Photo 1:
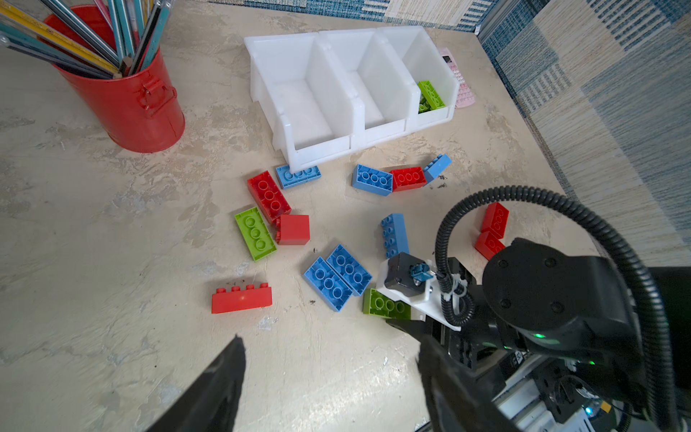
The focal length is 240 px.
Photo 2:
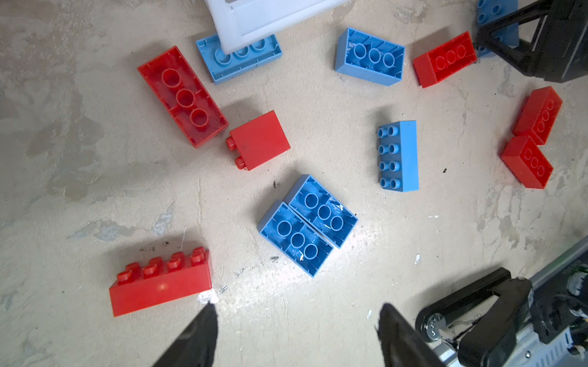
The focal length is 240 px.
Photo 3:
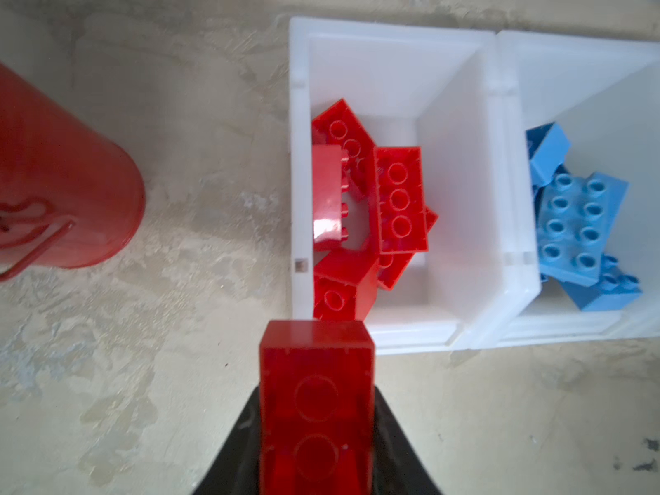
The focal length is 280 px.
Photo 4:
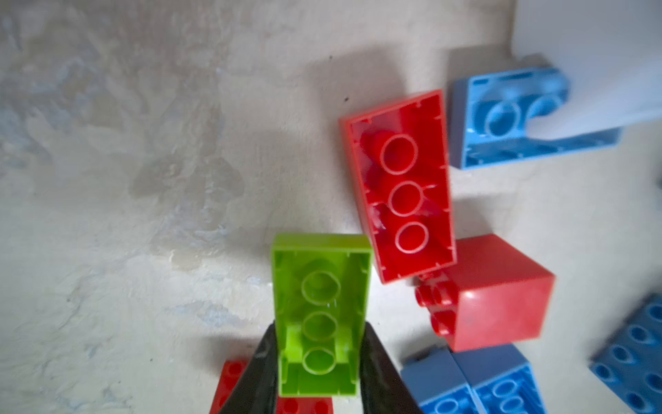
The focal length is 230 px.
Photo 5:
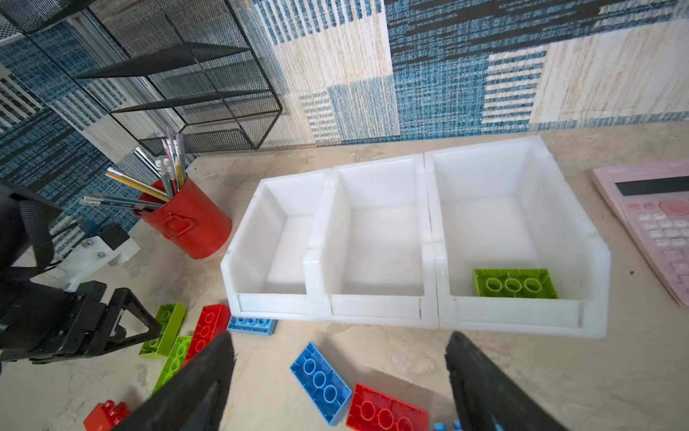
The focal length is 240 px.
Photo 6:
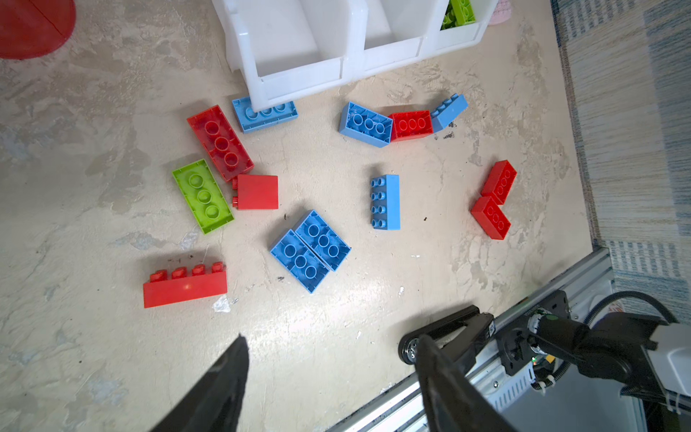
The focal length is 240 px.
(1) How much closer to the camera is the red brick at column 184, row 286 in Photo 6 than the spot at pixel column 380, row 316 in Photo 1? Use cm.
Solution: 11.3 cm
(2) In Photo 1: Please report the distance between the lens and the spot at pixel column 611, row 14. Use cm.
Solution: 51.3 cm
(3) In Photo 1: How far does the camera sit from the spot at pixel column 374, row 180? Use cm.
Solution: 40.2 cm
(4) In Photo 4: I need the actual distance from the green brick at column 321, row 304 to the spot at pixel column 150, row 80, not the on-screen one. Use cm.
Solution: 10.0 cm
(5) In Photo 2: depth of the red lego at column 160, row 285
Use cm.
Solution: 17.4 cm
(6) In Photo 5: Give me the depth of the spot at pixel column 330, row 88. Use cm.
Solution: 46.9 cm
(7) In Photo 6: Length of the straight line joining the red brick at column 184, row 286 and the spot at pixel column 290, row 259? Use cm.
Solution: 10.2 cm
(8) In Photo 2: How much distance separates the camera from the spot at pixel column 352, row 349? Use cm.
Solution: 26.0 cm
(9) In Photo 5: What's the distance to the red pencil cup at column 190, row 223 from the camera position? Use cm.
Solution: 38.3 cm
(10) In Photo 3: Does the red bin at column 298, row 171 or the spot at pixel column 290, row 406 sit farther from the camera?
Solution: the red bin at column 298, row 171
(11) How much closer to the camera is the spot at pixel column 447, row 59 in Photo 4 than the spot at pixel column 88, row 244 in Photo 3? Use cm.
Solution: 6.9 cm
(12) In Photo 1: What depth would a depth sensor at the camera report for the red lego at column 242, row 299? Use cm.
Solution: 27.0 cm
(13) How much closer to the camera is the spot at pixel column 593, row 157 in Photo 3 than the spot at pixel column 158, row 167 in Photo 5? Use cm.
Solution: 9.2 cm
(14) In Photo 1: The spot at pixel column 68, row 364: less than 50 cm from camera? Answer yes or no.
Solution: yes
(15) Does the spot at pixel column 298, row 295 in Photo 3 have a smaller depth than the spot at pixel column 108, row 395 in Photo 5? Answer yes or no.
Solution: yes
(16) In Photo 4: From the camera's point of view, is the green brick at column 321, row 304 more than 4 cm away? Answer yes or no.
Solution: yes
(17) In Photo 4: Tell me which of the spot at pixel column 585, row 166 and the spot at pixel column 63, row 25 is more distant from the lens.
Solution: the spot at pixel column 585, row 166
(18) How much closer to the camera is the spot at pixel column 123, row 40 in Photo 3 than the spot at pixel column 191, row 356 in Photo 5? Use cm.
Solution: 9.2 cm
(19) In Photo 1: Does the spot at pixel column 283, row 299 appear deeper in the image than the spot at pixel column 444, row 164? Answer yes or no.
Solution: no
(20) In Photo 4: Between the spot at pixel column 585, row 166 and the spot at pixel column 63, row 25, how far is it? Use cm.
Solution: 22.1 cm
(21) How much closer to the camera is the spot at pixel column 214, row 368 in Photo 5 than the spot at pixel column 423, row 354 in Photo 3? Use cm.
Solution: 14.3 cm
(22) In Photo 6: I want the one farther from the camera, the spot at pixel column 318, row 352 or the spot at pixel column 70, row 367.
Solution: the spot at pixel column 318, row 352
